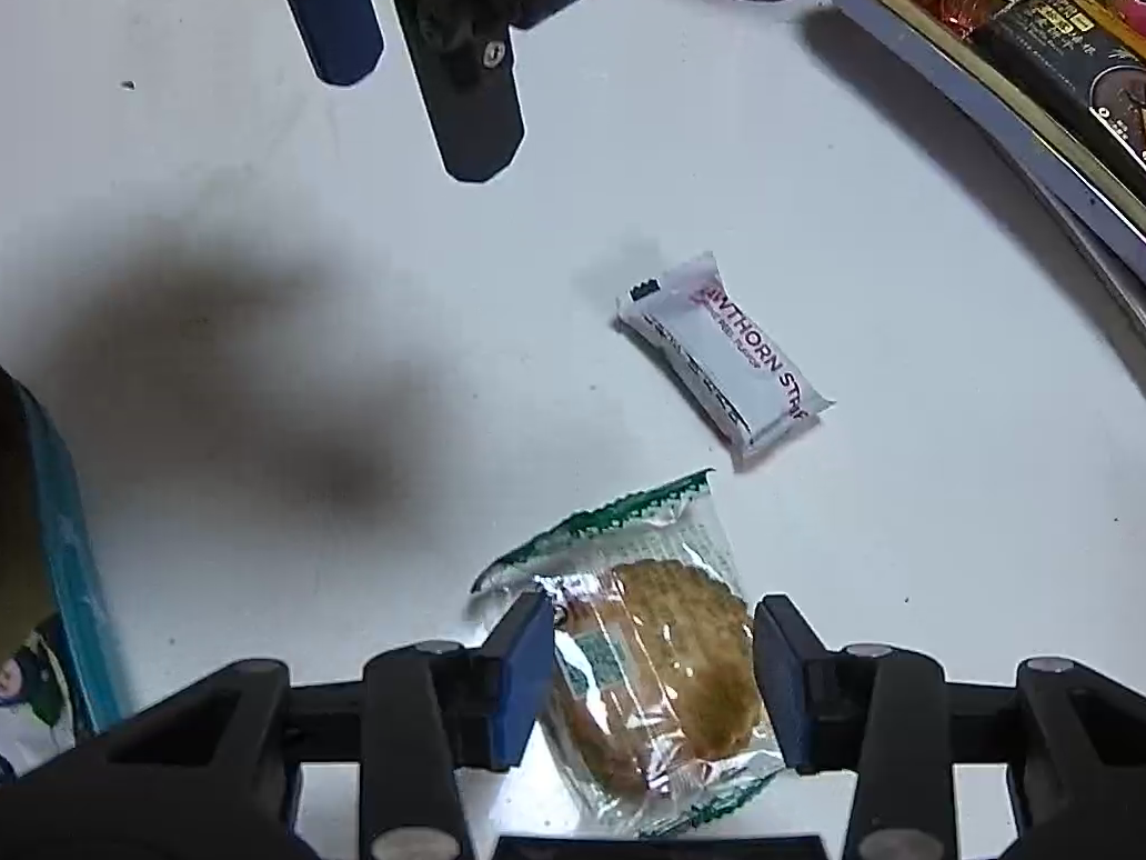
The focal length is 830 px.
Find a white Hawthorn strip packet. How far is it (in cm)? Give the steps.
Pixel: (725, 351)
Opposite edges: (656, 278), (785, 437)
Span in the image = √((785 − 656)² + (437 − 278)²) = 205 px
Physical span ≈ 6.3 cm
Depth = focal length × physical span ÷ span in the image = 830 × 6.3 ÷ 205 = 25.5 cm
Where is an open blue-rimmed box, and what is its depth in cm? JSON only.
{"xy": [73, 570], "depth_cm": 14.3}
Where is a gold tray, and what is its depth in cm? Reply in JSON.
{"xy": [1084, 169], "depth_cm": 28.9}
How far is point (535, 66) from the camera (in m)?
0.31
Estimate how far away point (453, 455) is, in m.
0.22
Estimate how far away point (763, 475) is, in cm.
23.7
